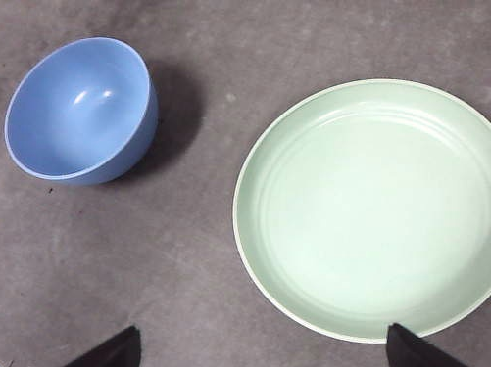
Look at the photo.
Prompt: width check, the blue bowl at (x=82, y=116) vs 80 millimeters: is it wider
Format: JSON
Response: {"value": true}

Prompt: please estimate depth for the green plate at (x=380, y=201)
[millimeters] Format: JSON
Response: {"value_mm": 336}

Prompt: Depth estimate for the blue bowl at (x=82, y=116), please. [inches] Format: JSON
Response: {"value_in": 16.6}

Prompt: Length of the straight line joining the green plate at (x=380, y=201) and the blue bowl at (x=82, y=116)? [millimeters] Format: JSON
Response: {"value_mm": 287}

